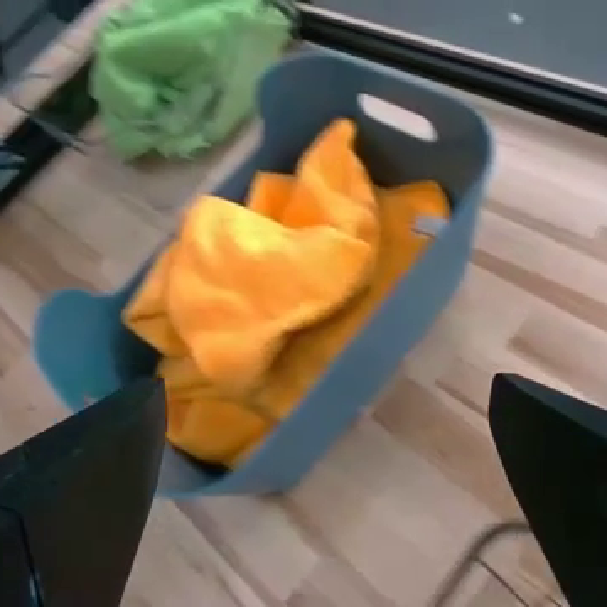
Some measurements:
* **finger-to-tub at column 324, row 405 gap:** 18.6 centimeters
